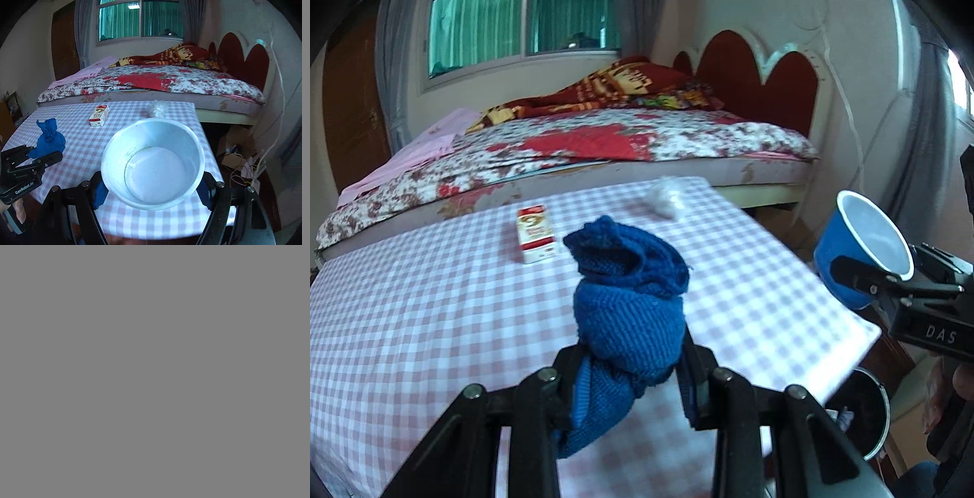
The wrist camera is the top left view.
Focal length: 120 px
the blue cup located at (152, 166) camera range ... 116 millimetres.
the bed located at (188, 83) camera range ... 591 millimetres.
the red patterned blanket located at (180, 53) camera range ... 1148 millimetres.
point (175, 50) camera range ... 1347 millimetres.
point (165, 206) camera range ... 65 millimetres.
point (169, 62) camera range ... 1222 millimetres.
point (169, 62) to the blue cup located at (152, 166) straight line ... 1410 millimetres.
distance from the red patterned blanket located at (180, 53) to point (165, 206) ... 1493 millimetres.
